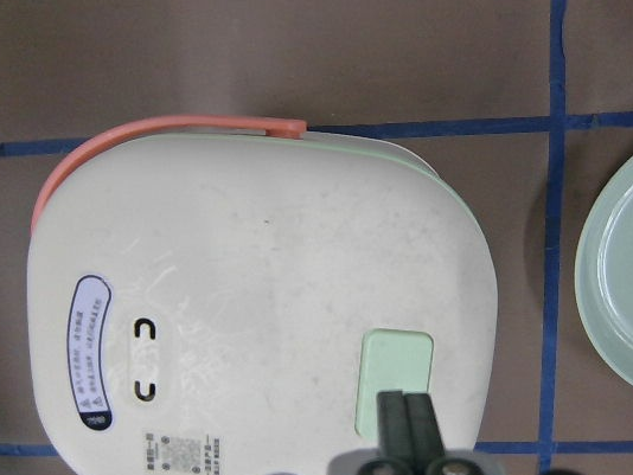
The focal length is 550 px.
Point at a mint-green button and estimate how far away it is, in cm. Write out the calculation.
Pixel: (395, 374)
Opposite edges: (358, 382), (427, 389)
Size in pixels = √((427 − 358)² + (389 − 382)²) = 69 px
True size ≈ 2.6 cm
Depth = focal length × true size ÷ size in pixels = 550 × 2.6 ÷ 69 = 20.7 cm
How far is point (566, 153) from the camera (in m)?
0.361
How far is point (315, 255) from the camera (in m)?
0.194
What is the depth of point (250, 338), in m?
0.200
